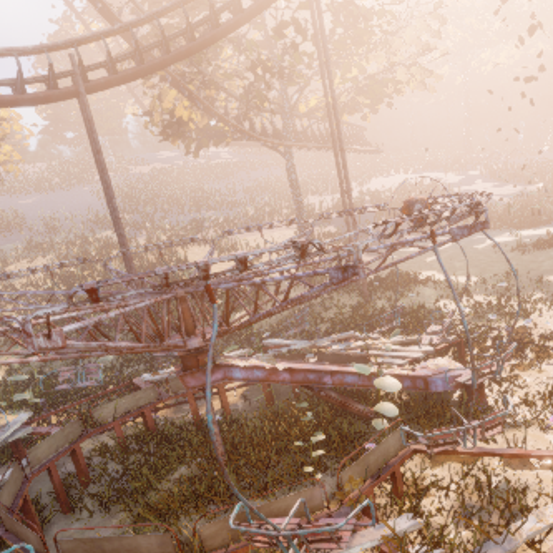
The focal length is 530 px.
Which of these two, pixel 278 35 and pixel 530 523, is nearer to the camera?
pixel 530 523

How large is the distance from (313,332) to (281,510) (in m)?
10.1

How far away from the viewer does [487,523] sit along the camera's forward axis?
222 inches

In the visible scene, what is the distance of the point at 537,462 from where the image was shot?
278 inches

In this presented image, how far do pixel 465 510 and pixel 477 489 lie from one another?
333 mm

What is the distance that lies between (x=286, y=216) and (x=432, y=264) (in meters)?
17.1

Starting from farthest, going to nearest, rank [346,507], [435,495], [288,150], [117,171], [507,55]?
[117,171] → [507,55] → [288,150] → [435,495] → [346,507]

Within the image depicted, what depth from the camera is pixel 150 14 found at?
17202 millimetres

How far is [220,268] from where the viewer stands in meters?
32.6

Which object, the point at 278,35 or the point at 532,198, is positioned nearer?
the point at 278,35

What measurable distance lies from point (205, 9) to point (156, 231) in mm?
15073

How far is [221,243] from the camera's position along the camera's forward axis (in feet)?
114

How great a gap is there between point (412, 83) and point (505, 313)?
2072 centimetres

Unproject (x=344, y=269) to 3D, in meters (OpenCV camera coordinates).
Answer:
(0.62, -0.04, 4.72)

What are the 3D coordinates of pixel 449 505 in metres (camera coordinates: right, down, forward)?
(2.41, 3.20, 6.81)

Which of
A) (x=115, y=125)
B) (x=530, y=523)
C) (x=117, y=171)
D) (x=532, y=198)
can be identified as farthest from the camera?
(x=117, y=171)

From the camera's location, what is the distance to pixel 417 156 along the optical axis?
209 feet

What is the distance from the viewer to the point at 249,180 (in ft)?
216

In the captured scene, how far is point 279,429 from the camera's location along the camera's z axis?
396 inches

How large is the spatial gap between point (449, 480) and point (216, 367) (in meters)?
4.18

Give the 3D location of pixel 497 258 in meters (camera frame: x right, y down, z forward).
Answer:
(9.69, -0.74, 22.47)

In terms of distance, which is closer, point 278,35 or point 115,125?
point 278,35

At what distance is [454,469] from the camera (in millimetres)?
7584
